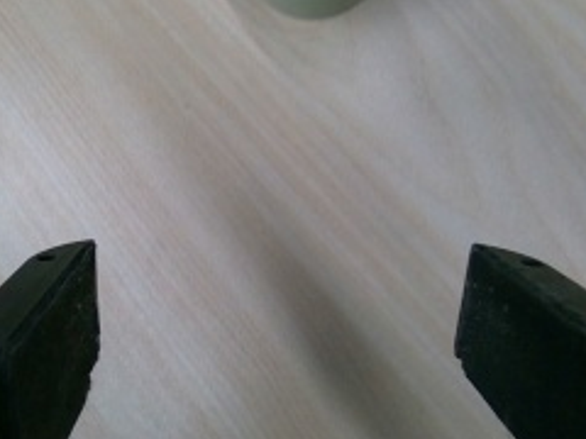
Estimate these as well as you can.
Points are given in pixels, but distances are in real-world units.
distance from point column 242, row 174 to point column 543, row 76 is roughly 9.3 cm
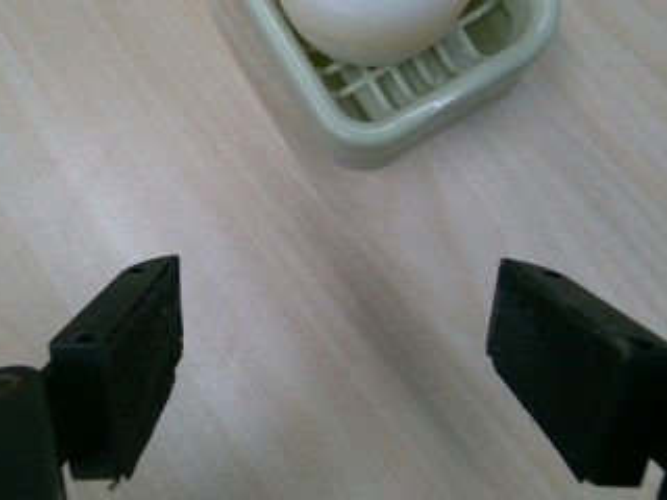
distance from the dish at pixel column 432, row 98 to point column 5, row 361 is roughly 19.5 cm
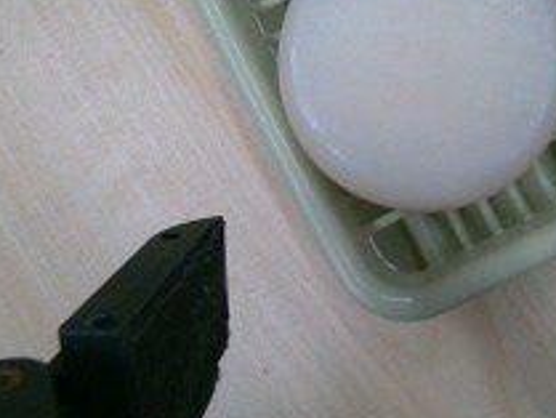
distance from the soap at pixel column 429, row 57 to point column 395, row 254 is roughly 5.7 cm
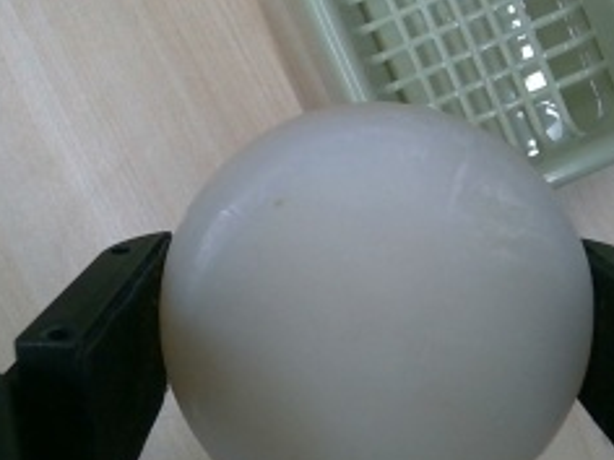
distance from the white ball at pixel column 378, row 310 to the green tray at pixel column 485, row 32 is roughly 13.2 cm
